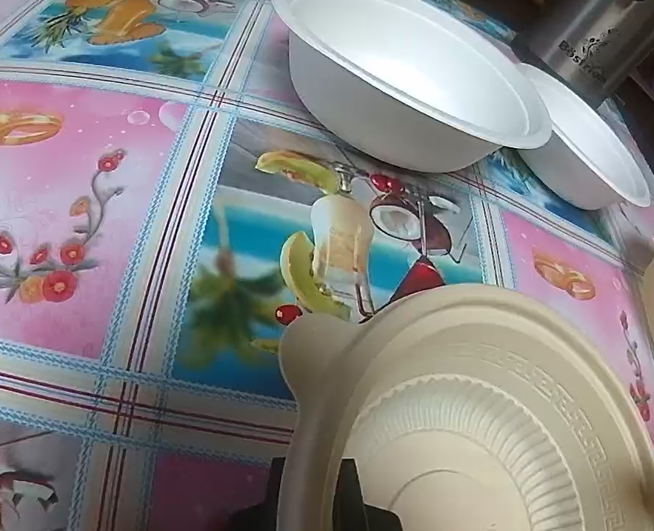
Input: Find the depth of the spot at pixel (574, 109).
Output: 12.3 inches
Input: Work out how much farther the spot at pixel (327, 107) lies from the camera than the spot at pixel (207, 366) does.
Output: 2.4 inches
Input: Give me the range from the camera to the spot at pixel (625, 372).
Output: 8.4 inches
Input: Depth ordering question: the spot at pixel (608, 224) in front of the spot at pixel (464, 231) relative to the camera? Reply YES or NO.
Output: NO
